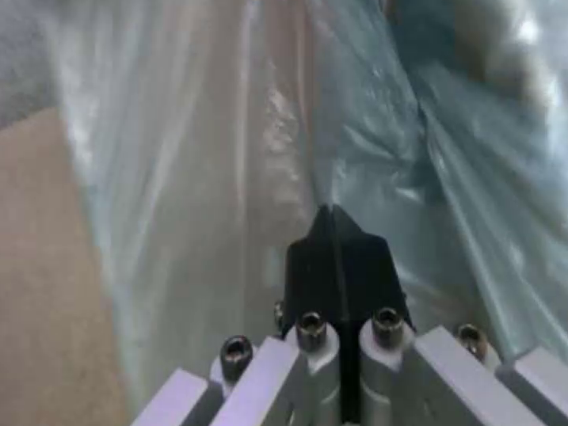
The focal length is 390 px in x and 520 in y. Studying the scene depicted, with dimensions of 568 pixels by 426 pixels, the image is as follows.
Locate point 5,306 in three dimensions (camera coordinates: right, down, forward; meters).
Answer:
(-0.289, 0.073, 0.414)

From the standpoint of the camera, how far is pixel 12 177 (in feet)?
1.52

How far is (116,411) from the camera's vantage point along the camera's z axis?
398mm

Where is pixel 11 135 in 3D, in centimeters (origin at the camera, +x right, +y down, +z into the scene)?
(-33.1, -7.2, 47.9)

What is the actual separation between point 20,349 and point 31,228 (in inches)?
4.05

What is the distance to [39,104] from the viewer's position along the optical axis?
1.644ft

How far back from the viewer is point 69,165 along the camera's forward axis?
1.578 ft

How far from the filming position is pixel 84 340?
416mm

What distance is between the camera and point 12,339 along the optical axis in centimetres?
40.4

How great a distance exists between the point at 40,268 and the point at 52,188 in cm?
7.5

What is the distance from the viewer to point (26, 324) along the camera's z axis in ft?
1.35

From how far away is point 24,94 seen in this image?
0.50 metres

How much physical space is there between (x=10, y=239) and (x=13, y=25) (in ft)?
0.80
